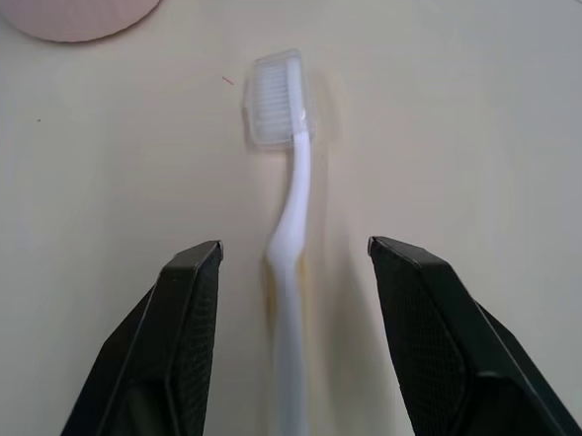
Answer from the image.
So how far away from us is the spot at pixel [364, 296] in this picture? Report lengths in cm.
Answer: The z-distance from the camera to the spot at pixel [364, 296] is 12.1 centimeters.
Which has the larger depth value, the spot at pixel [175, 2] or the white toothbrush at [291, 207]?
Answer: Looking at the spot at pixel [175, 2] and the white toothbrush at [291, 207], the one further back is the spot at pixel [175, 2].
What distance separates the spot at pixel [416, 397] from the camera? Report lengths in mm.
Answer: The spot at pixel [416, 397] is at a depth of 74 millimeters.
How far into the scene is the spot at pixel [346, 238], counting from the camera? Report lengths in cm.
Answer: The camera is separated from the spot at pixel [346, 238] by 13.3 centimeters.
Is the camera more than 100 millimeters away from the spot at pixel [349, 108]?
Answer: Yes
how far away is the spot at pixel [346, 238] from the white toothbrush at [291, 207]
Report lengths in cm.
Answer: The real-world distance between the white toothbrush at [291, 207] and the spot at pixel [346, 238] is approximately 2.1 centimeters.
